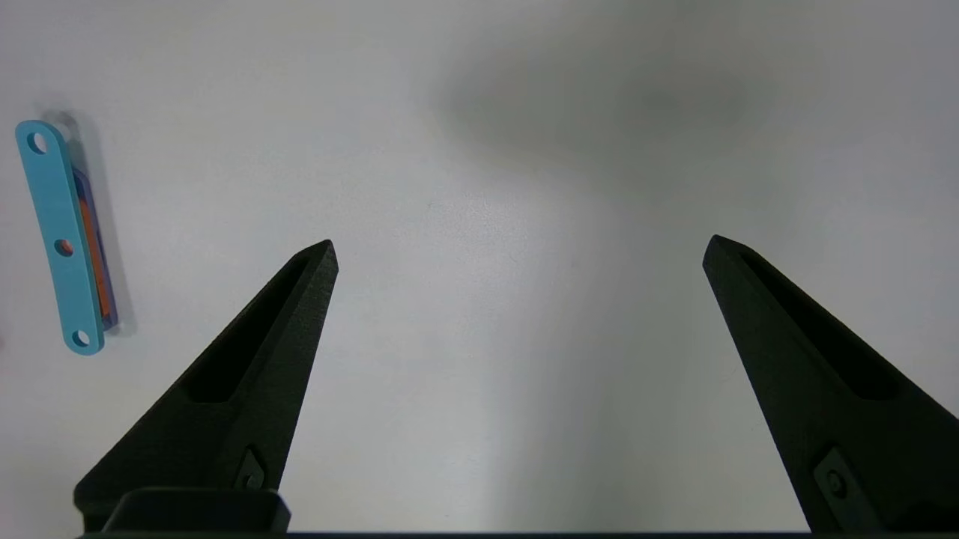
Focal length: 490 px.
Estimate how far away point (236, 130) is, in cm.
22.0
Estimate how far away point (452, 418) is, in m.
0.258
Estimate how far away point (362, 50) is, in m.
0.204
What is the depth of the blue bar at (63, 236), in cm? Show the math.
True span ≈ 11.7 cm
Endpoints: (36, 121), (91, 354)
Apparent span = √((91 − 36)² + (354 − 121)²) = 239 px
Depth = focal length × true span / apparent span = 490 × 11.7 / 239 = 24.0 cm
